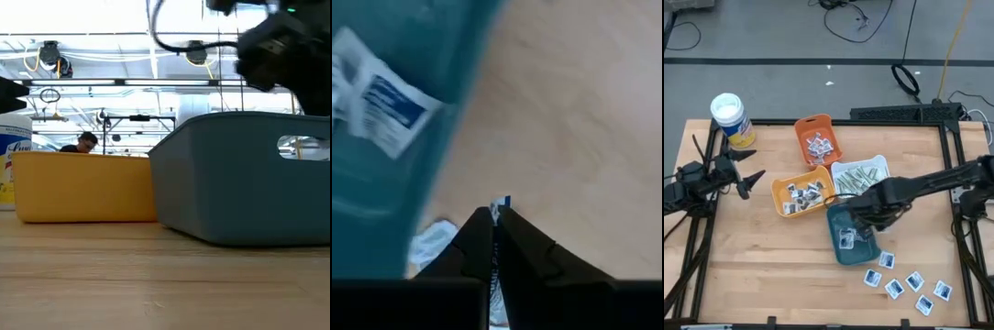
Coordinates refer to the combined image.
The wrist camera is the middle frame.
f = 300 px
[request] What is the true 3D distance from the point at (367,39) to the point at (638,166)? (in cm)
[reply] 18.8 cm.
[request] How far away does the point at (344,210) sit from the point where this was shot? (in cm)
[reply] 19.7 cm.
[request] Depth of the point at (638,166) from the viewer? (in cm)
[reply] 21.0 cm.
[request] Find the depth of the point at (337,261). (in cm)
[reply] 16.6 cm.
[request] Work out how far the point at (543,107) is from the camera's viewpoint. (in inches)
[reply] 7.3 in.
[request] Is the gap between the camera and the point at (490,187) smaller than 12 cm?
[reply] Nope.
